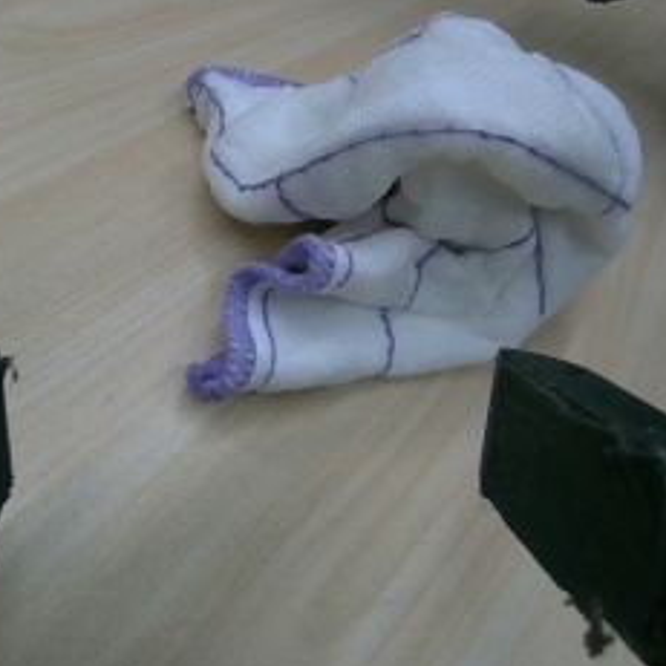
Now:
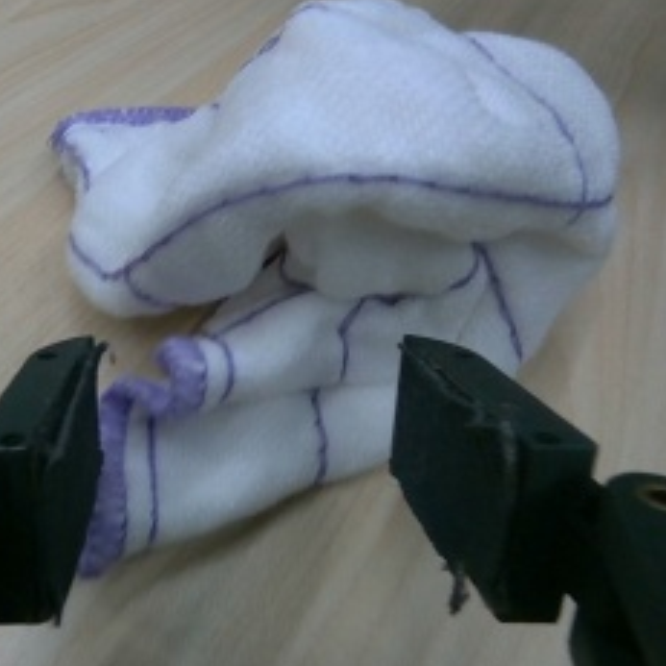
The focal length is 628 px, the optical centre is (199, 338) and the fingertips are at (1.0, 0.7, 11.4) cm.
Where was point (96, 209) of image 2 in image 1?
[242, 136]
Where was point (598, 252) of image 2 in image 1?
[611, 247]
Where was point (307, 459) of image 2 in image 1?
[379, 354]
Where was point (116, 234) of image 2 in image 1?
[258, 157]
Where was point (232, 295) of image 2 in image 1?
[347, 219]
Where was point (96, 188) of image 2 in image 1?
[241, 122]
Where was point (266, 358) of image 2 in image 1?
[374, 264]
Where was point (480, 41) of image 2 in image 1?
[563, 69]
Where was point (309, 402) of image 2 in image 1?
[381, 317]
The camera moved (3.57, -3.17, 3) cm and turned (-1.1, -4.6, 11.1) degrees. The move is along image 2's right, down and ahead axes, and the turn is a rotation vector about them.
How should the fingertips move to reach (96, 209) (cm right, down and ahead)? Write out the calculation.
In image 1: (242, 136)
Lens distortion: small
Corrected for the turn = (242, 136) rotated by (1.1, 4.6, -11.1) degrees = (252, 112)
Shift in x = 252 - 96 = 156 px
Pixels from centre = 252 - 199 = 53 px
Depth = (focal length * move right - pixels from centre * move ahead) / shift = (628 * 3.57 - 53 * 3) / 156 = (2241.96 - 159) / 156 = 2082.96 / 156 = 13.4 cm
Right of the camera = (x - centre x) * depth / focal length = (96 - 199) * 13.4 / 628 = -2.2 cm
Down from the camera = (y - centre y) * depth / focal length = (209 - 338) * 13.4 / 628 = -2.8 cm
From the fingertips = (right, down, depth) - fingertips = (-2.2, -2.8, 13.4) - (1.0, 0.7, 11.4) = (-3.2, -3.5, 2.0) cm
Would closing now pinch that exact spot? no
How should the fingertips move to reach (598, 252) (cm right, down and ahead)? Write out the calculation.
In image 1: (611, 247)
Lens distortion: small
Corrected for the turn = (611, 247) rotated by (1.1, 4.6, -11.1) degrees = (660, 141)
Shift in y = 141 - 252 = -111 px
Pixels from centre = 141 - 338 = -197 px
Depth = (focal length * move down - pixels from centre * move ahead) / shift = (628 * (-3.17) - (-197) * 3) / (-111) = (-1990.76 - (-591)) / (-111) = -1399.76 / (-111) = 12.6 cm
Right of the camera = (x - centre x) * depth / focal length = (598 - 199) * 12.6 / 628 = 8.0 cm
Down from the camera = (y - centre y) * depth / focal length = (252 - 338) * 12.6 / 628 = -1.7 cm
From the fingertips = (right, down, depth) - fingertips = (8.0, -1.7, 12.6) - (1.0, 0.7, 11.4) = (7.0, -2.4, 1.2) cm
Would closing now pinch that exact spot? no
